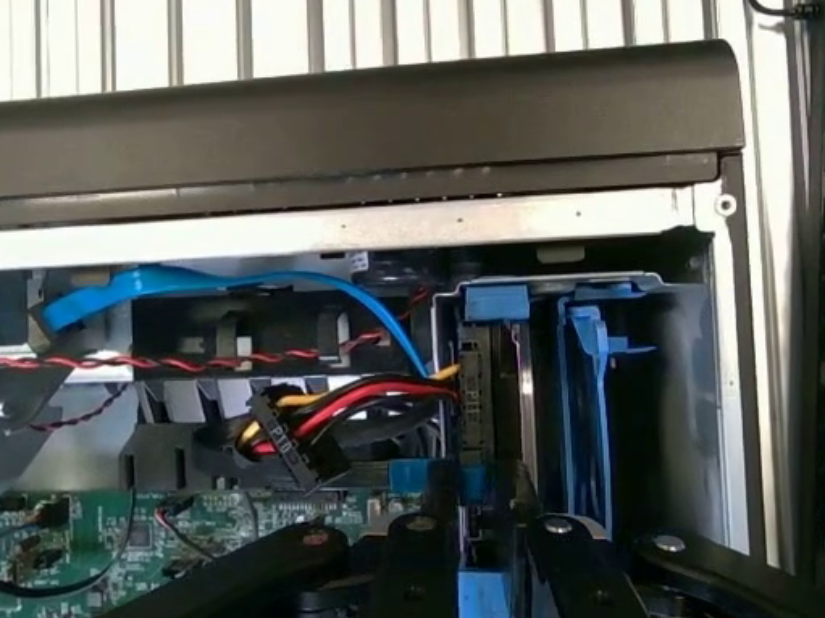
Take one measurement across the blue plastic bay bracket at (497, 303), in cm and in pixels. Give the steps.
Physical size ~ 1.6 cm
Endpoints: (465, 303), (528, 303)
Apparent size = 528 - 465 = 63 px
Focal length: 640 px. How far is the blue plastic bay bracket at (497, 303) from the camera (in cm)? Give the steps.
Distance = focal length * physical size / apparent size = 640 * 1.6 / 63 = 16.3 cm
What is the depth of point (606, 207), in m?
0.150
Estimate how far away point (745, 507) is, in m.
0.147
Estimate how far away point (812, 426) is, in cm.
29.4
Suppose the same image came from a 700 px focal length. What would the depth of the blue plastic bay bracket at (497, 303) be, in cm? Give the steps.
Distance = focal length * physical size / apparent size = 700 * 1.6 / 63 = 17.8 cm
